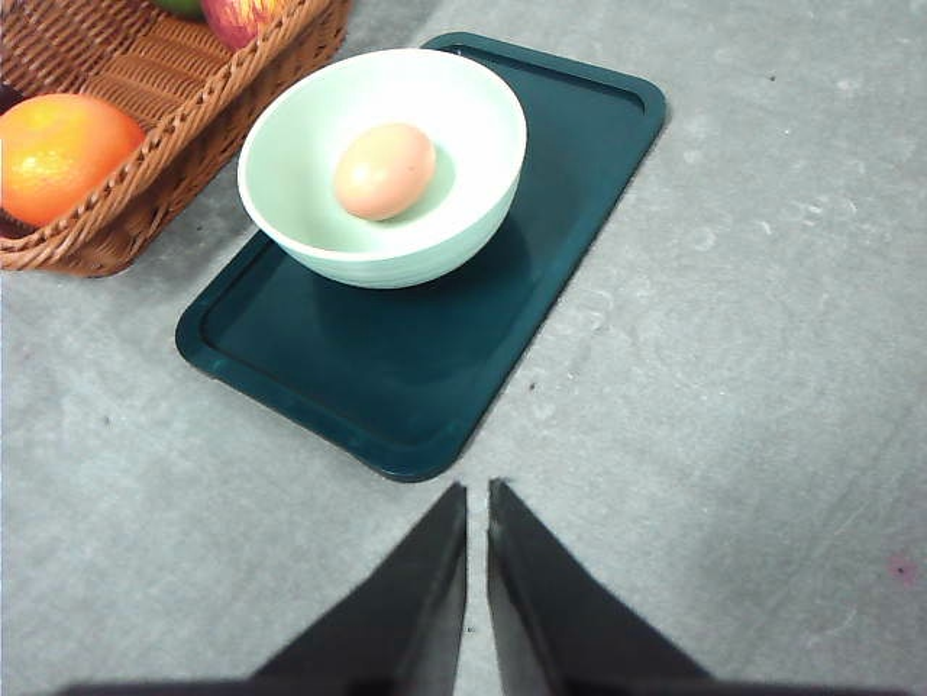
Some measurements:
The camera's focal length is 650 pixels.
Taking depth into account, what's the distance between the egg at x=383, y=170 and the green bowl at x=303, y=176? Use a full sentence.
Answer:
distance from the egg to the green bowl is roughly 40 millimetres
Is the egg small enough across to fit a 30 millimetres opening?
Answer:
No.
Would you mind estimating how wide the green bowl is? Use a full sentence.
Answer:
The green bowl is approximately 124 millimetres in width.
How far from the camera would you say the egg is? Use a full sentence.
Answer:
From the lens, the egg is about 316 millimetres away.
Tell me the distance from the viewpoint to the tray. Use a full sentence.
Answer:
The tray lies at roughly 310 millimetres from the camera.
